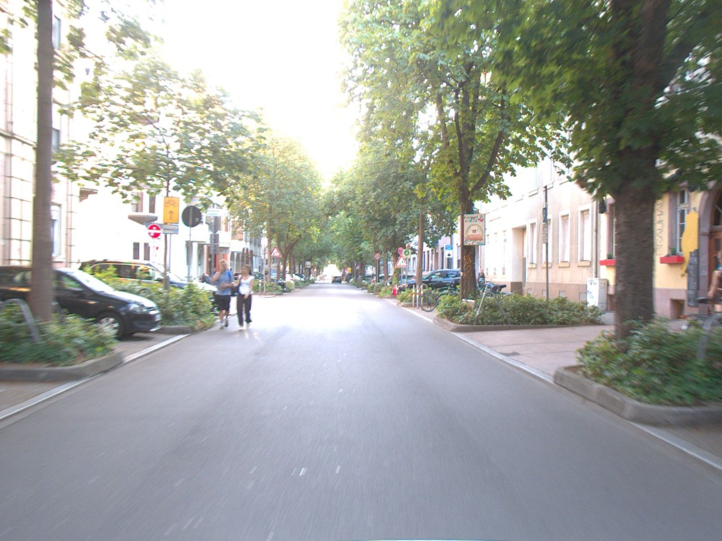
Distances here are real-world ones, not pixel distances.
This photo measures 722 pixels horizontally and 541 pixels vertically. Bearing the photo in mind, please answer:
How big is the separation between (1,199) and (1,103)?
8.99ft

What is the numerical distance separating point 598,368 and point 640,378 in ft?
3.80

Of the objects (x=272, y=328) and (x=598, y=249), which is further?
(x=598, y=249)

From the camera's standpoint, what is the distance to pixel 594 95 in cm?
907

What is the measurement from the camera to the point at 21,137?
23641mm

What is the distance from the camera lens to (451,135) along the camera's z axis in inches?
818

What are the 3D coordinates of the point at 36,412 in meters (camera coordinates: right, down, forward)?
(-3.63, 1.52, 8.48)

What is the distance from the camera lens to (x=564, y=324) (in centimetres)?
1970

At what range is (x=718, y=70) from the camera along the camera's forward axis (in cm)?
807

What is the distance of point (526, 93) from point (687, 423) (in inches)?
168

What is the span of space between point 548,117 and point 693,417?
16.4ft

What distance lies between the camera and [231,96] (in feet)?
63.3

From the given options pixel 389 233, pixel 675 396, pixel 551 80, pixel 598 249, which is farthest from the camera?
pixel 389 233

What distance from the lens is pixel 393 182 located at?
32209mm

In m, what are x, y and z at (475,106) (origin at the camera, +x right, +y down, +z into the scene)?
(3.58, -4.90, 23.06)

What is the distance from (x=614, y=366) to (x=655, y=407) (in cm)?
132

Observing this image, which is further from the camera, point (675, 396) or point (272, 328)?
point (272, 328)

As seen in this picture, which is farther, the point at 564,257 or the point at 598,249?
the point at 564,257

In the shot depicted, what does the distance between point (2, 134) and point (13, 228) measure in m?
2.71

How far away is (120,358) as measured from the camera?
475 inches

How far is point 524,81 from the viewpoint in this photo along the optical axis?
377 inches

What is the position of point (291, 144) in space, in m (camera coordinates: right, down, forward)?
(-4.54, -7.88, 48.80)

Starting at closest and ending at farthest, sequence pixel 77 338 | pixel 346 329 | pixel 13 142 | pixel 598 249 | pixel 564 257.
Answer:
1. pixel 77 338
2. pixel 346 329
3. pixel 13 142
4. pixel 598 249
5. pixel 564 257
